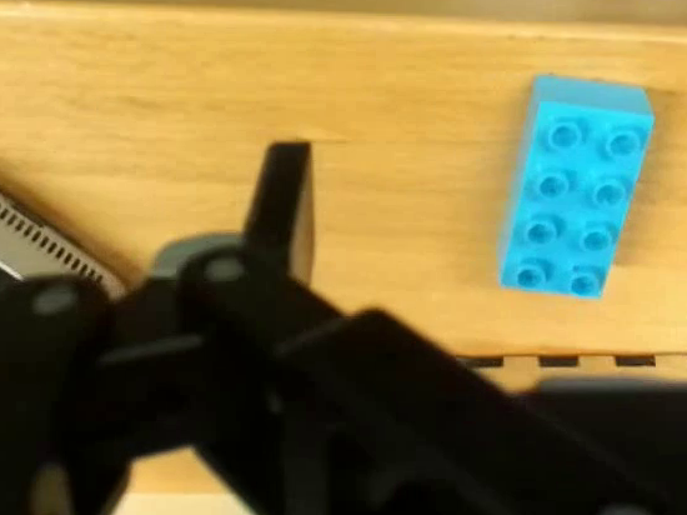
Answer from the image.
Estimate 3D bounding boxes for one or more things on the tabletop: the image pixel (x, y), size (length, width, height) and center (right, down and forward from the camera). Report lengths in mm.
blue toy brick: [583, 144], [66, 33, 25], [65, -21, 265] mm

